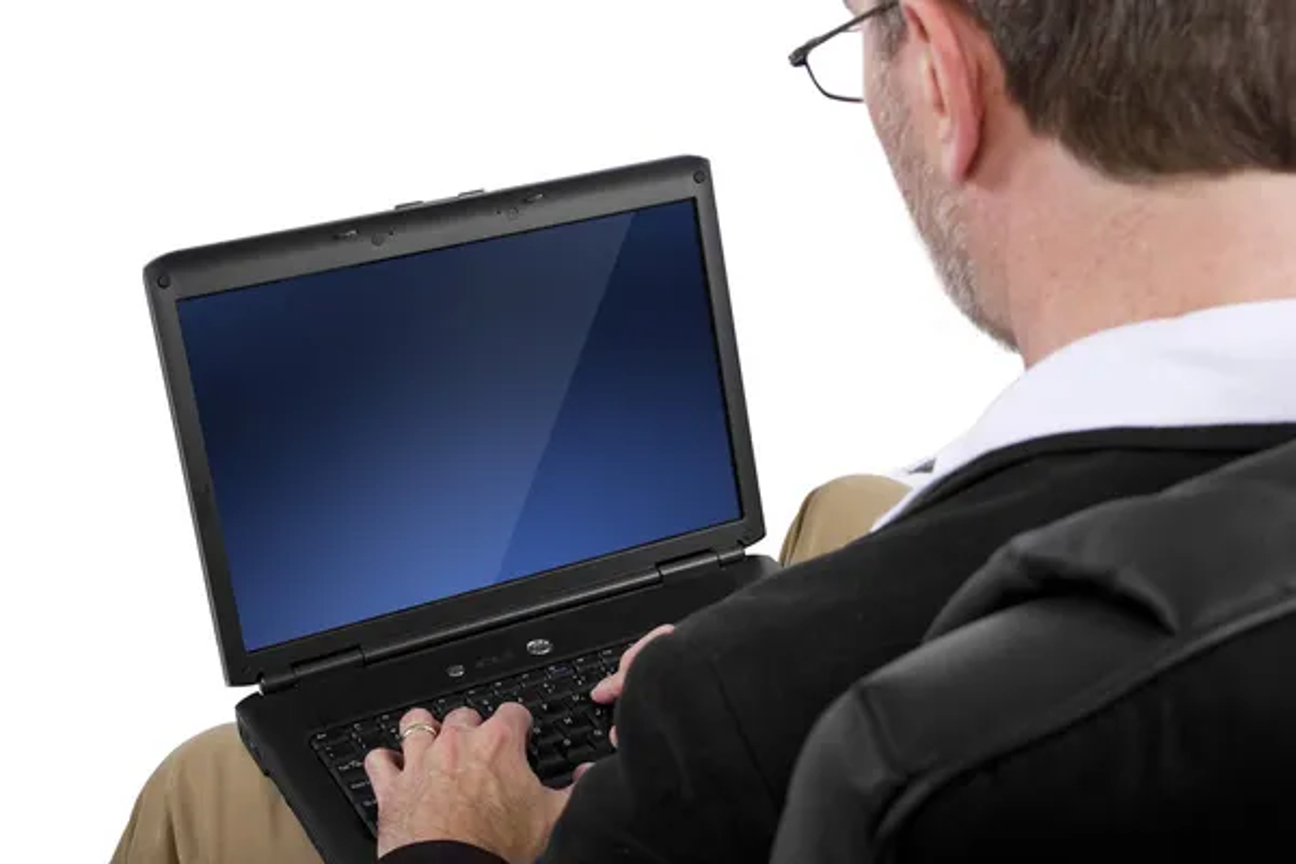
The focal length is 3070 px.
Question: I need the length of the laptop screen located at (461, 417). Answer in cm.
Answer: 32 cm

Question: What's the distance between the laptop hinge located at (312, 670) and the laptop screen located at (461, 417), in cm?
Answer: 18 cm

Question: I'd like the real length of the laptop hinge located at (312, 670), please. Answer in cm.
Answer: 6 cm

